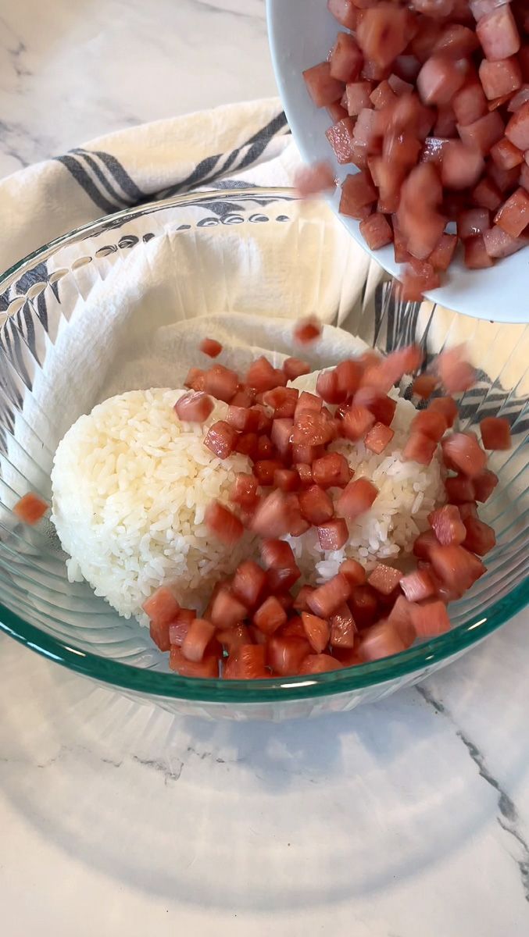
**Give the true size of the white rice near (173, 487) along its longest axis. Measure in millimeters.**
152 mm end to end.

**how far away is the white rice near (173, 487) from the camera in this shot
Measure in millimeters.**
I'd say 437 mm.

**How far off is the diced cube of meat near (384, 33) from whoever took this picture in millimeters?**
Depth: 381 mm.

